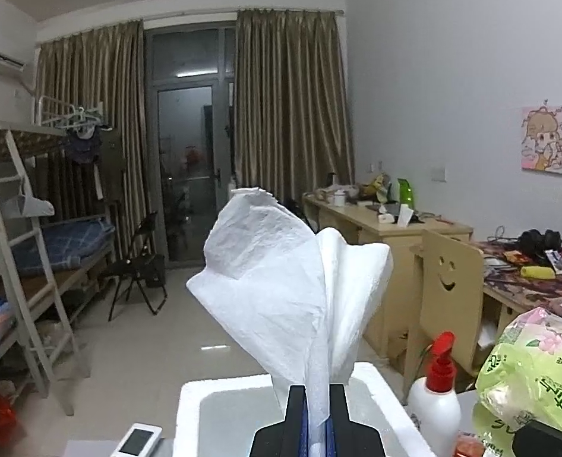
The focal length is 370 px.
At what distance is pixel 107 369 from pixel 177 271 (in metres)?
1.89

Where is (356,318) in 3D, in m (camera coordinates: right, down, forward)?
(0.028, 0.033, 0.132)

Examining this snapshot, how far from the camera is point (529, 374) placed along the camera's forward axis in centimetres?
10.5

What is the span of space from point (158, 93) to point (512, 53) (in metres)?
3.27

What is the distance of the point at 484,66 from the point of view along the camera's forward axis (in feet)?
5.26

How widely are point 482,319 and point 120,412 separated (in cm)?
165.1

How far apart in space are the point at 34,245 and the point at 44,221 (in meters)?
0.66

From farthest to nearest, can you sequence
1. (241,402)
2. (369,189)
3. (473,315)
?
(369,189) → (473,315) → (241,402)

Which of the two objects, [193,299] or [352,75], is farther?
[352,75]

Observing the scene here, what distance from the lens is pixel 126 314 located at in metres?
2.71

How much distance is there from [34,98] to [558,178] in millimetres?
4401

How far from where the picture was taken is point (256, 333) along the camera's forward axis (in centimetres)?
13.1

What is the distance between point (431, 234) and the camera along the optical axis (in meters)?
1.23

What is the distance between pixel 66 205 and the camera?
11.083ft

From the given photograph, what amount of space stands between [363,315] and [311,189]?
3668mm

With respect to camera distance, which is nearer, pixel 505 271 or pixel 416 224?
pixel 505 271

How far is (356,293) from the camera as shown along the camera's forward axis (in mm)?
141

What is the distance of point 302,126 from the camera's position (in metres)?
3.67

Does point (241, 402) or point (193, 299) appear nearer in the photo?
point (241, 402)

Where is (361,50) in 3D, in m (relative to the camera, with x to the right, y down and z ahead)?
(0.734, -1.797, 3.261)

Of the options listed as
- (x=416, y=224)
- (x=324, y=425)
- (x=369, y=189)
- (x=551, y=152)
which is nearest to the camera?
(x=324, y=425)

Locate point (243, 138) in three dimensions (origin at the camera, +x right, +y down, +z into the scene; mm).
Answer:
(-383, -909, 3602)

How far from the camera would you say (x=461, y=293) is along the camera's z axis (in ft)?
3.49
